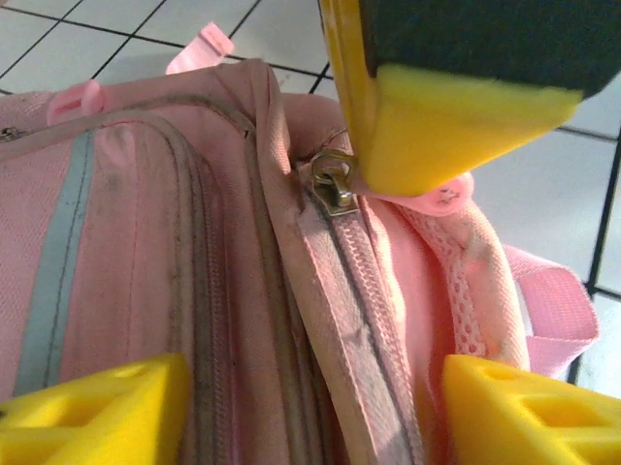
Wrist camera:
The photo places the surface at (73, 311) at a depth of 5 inches.
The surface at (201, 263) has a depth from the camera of 4 inches.
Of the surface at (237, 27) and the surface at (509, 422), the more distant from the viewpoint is the surface at (237, 27).
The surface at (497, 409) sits 3 inches from the camera.
